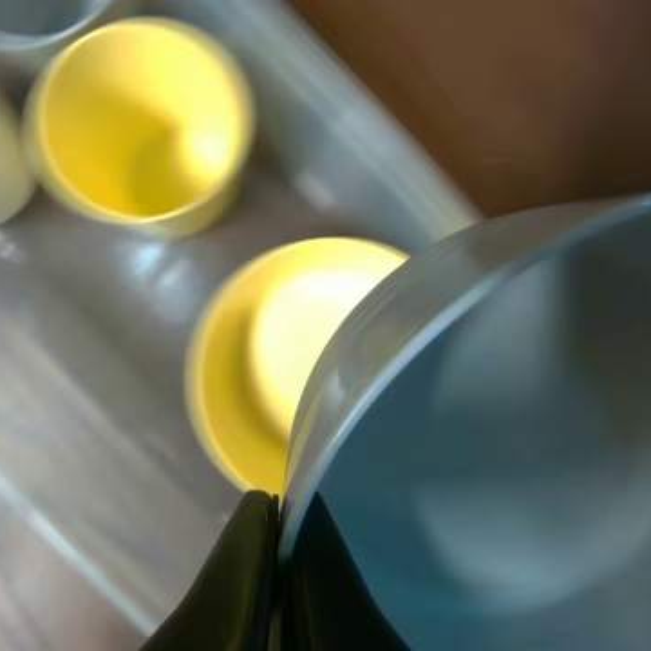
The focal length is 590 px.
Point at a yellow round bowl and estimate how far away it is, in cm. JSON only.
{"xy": [261, 353], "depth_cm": 30.5}
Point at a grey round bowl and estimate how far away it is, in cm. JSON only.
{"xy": [572, 415], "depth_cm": 12.4}
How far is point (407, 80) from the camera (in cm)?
30.9
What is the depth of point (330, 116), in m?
0.308
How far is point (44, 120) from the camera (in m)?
0.217
